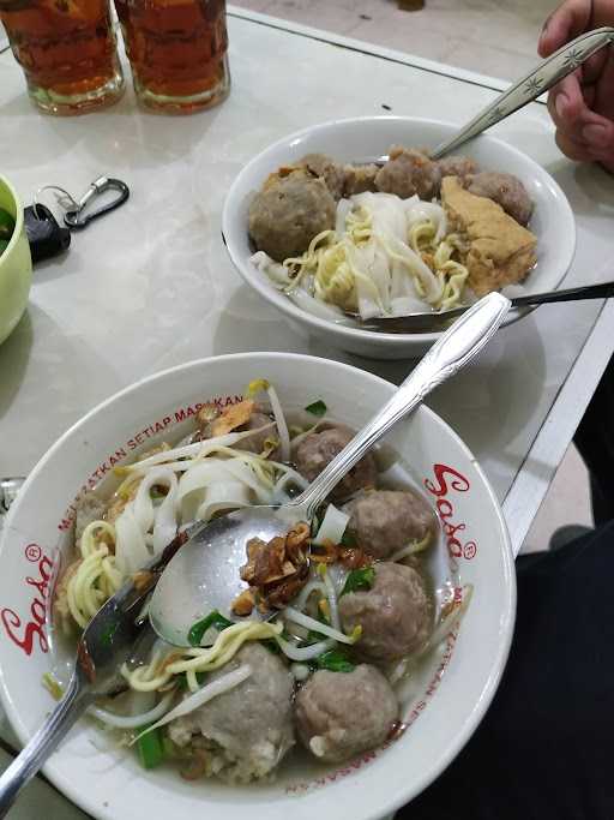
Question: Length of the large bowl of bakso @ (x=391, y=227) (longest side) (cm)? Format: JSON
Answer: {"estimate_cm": 17.6}

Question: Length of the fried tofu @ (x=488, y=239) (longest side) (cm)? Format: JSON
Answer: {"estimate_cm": 6.2}

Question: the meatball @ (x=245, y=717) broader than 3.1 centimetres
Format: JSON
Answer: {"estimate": true}

